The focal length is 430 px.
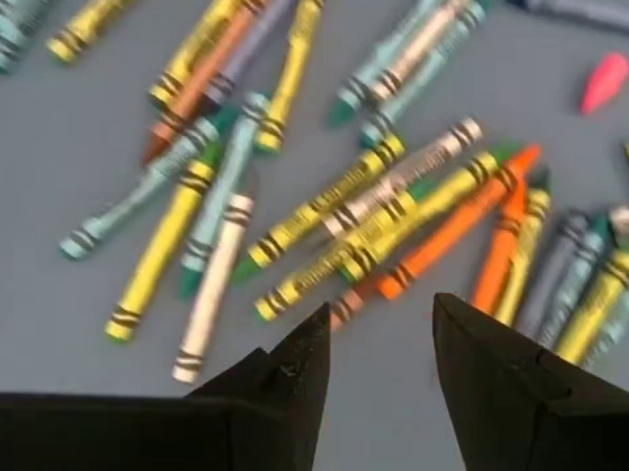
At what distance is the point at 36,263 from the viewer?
178 mm

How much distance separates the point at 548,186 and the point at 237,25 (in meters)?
0.150

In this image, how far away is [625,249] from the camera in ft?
0.550

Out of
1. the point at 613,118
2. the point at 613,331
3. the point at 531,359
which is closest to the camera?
the point at 531,359

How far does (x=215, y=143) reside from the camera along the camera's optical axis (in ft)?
0.582

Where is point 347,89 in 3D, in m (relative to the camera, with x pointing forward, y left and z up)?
(0.182, -0.015, 0.063)

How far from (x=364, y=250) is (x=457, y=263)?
0.041 metres

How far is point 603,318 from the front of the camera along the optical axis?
165 mm

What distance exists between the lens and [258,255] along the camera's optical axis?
0.172m

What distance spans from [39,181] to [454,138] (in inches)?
6.90

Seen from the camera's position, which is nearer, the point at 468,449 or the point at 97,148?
the point at 468,449

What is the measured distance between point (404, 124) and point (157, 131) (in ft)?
0.338

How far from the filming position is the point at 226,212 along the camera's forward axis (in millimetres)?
173

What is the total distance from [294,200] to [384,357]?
75 millimetres

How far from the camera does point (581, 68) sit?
0.185 meters

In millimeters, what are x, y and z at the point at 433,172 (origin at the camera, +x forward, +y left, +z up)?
(180, -51, 27)

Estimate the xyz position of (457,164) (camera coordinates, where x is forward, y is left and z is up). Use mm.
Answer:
(180, -62, 31)

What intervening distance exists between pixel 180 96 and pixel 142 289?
0.081 metres

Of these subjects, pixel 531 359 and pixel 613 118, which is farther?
pixel 613 118

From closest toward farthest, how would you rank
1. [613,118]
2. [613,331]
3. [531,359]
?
1. [531,359]
2. [613,331]
3. [613,118]

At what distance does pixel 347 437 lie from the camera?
17.1cm

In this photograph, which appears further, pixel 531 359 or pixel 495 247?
pixel 495 247

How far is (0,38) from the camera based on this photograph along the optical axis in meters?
0.180
